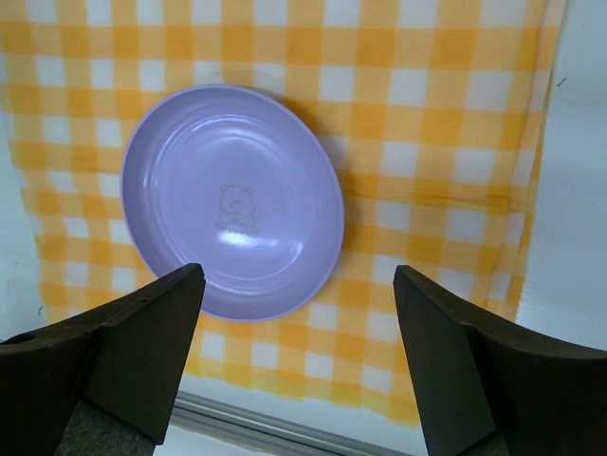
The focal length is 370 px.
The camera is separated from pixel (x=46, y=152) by 352 millimetres.
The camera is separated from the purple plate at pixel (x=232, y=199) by 322 millimetres.
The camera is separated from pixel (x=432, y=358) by 102 millimetres.
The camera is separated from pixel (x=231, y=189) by 320 millimetres.
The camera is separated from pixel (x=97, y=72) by 324 millimetres.
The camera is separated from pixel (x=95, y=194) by 356 millimetres.
